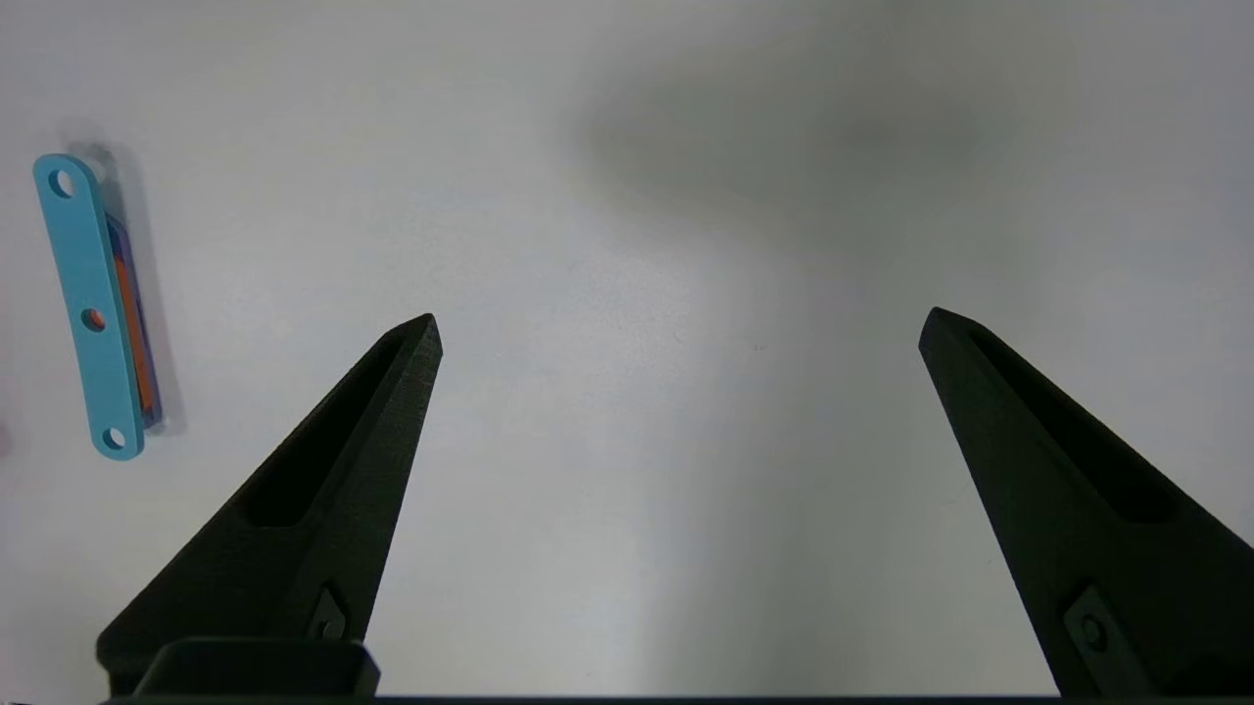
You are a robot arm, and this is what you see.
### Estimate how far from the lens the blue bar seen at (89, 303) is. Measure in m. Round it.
The depth of the blue bar seen at (89, 303) is 0.23 m.

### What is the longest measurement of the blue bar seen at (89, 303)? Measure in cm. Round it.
The true length of the blue bar seen at (89, 303), not its pixel size, is 12 cm.

